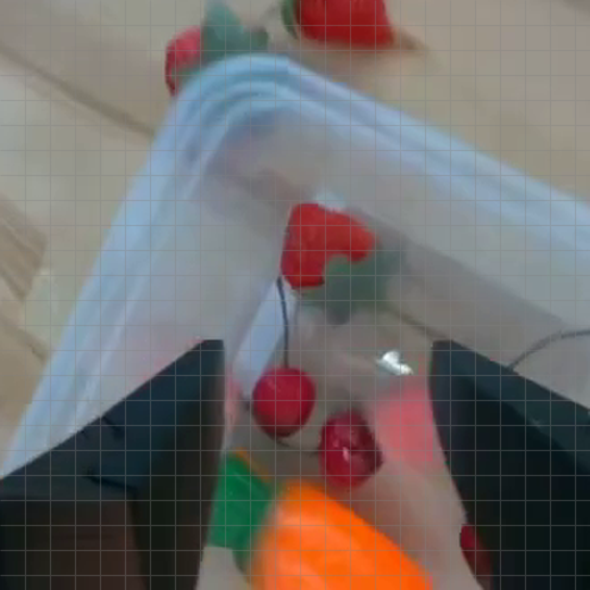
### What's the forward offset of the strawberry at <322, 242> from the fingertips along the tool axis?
About 8.2 cm

